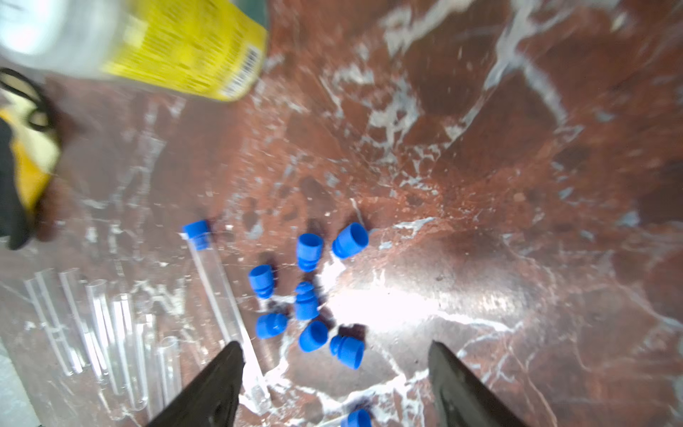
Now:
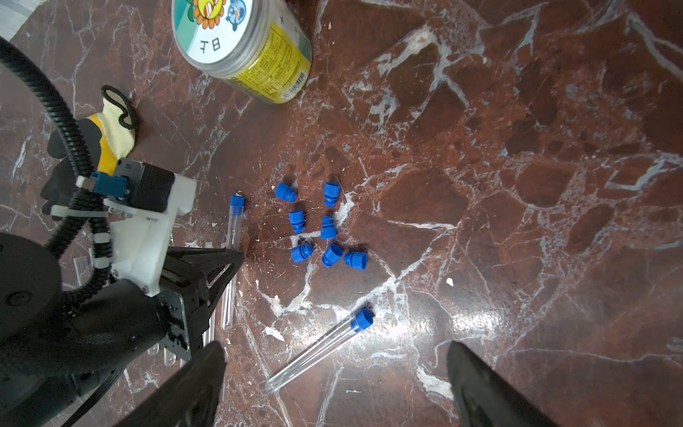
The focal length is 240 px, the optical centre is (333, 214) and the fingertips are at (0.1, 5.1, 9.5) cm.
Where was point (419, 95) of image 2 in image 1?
[464, 95]
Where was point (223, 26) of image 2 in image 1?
out of view
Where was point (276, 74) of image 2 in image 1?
[194, 61]
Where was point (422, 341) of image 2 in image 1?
out of view
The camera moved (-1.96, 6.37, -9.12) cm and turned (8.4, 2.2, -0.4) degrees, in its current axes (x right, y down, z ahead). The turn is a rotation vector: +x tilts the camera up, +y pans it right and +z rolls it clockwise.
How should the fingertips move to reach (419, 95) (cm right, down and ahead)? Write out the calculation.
Same point in image 1: (464, 95)
Lens distortion: small, but non-square pixels can throw off triangulation
Depth ≈ 21.0 cm
Right of the camera ≈ 7.6 cm
Down from the camera ≈ -9.7 cm
Offset = (right, down, depth) - fingertips = (7.6, -9.7, 21.0) - (0.1, 5.1, 9.5) = (7.5, -14.8, 11.5) cm
Would the fingertips close on that exact spot? no
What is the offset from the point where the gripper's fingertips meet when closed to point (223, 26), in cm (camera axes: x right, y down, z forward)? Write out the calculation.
Same point in image 1: out of view, so can't triangulate
Depth ≈ 17.2 cm
Right of the camera ≈ -7.9 cm
Down from the camera ≈ -12.6 cm
Offset = (right, down, depth) - fingertips = (-7.9, -12.6, 17.2) - (0.1, 5.1, 9.5) = (-8.0, -17.7, 7.7) cm
Would the fingertips close on that exact spot? no
